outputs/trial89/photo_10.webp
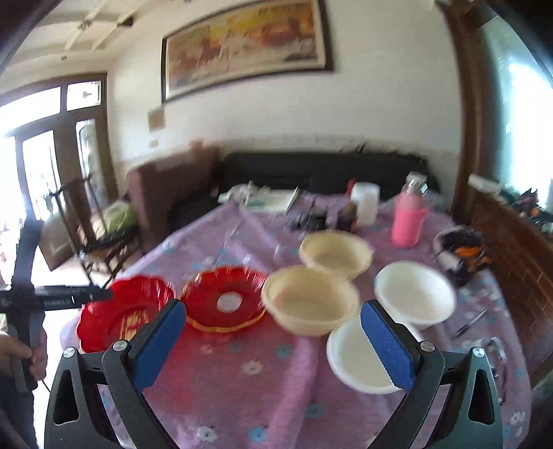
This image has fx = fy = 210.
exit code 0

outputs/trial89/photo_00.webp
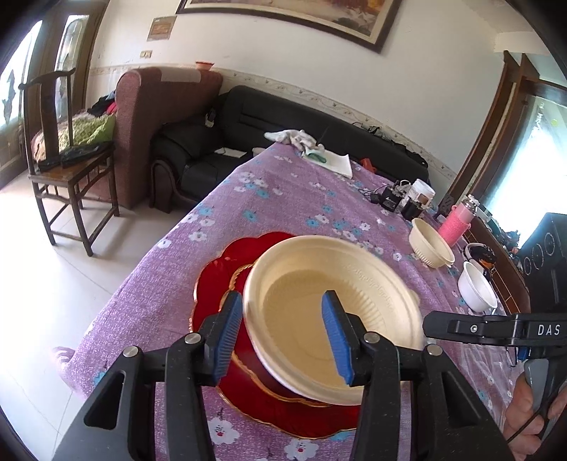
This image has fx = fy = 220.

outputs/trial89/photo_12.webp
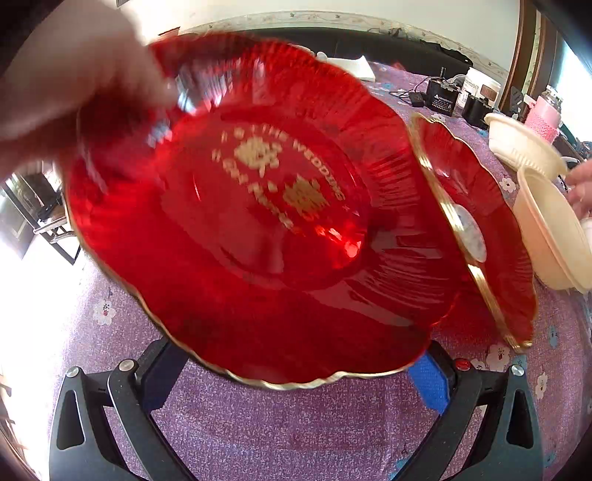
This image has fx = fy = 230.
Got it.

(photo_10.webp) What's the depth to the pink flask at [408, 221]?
45.5 cm
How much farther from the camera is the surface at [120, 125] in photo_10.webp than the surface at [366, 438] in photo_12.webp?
212.3 cm
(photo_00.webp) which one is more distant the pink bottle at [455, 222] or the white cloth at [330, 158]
the white cloth
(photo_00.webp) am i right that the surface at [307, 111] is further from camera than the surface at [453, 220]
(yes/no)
yes
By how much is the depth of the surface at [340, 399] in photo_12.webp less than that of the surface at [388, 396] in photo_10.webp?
9.2 cm
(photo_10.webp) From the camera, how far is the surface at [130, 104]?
198.5 cm
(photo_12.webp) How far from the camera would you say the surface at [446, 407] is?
4.4 cm
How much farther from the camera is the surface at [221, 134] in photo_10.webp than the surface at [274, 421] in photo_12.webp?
181.3 cm
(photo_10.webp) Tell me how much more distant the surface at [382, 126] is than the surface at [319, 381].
119.5 cm
